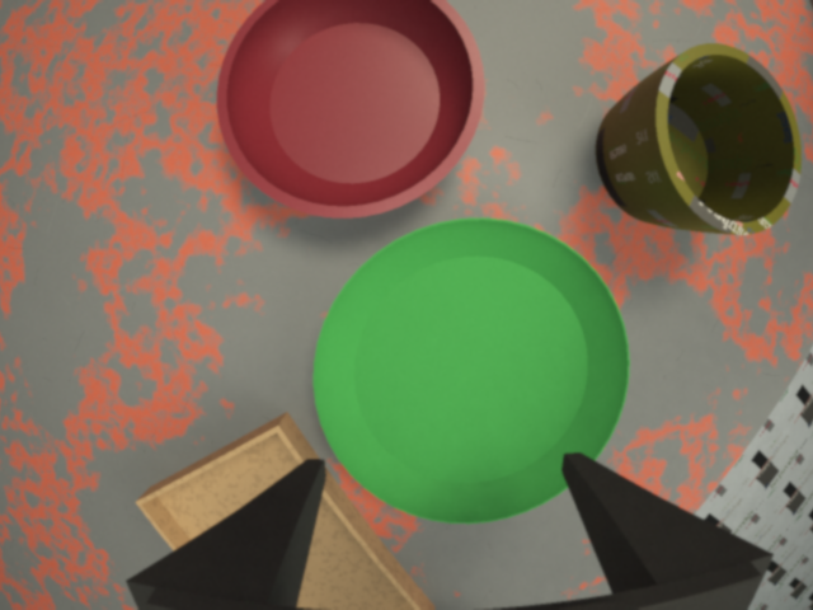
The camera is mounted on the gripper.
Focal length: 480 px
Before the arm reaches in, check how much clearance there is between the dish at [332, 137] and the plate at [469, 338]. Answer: 0.014m
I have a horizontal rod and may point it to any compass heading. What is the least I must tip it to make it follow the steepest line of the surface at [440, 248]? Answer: 35°
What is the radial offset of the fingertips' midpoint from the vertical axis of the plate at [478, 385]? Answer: 0.021m
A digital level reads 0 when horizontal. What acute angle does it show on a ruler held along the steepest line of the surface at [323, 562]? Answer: 0°
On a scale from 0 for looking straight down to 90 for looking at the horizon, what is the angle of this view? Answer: 8°
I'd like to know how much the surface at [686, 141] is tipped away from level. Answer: 0°
